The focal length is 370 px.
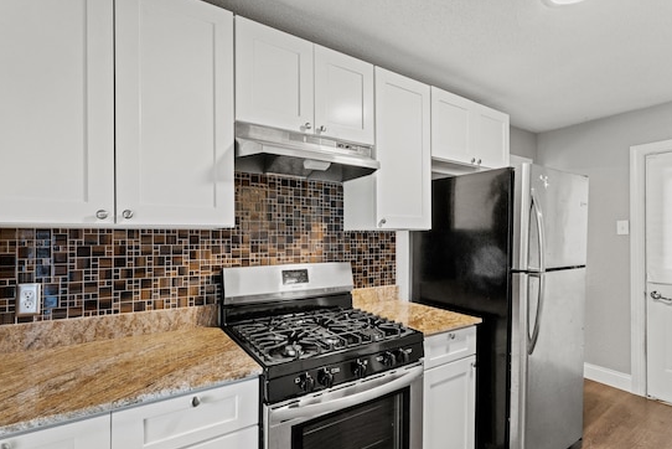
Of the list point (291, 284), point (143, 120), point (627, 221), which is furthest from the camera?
point (627, 221)

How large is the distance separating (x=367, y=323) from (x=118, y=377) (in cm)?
111

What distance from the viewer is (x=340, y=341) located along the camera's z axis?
155cm

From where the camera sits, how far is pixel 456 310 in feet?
7.59

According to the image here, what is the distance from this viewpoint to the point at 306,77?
1.83 meters

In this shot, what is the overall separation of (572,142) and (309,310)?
324 cm

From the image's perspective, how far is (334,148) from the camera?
6.11ft

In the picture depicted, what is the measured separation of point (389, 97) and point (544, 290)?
142cm

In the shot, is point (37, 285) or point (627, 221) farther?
point (627, 221)

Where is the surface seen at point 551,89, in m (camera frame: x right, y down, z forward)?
(1.60, -0.99, 2.73)

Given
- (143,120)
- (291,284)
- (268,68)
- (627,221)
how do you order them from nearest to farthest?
(143,120) → (268,68) → (291,284) → (627,221)

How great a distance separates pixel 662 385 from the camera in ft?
9.69

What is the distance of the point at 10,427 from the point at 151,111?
3.59 feet

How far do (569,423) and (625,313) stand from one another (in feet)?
5.00

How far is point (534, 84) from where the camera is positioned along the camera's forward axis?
2639 mm

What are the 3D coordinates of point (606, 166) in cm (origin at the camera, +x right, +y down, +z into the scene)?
(251, -53, 337)

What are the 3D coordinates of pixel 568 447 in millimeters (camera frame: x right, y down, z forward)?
(1486, 1424, 2251)

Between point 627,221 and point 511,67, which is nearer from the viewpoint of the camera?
point 511,67

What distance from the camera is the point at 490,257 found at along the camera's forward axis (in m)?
2.11

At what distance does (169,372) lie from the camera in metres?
1.25

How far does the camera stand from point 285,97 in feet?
5.80

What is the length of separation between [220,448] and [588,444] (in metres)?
2.51

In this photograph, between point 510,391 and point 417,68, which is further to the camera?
point 417,68
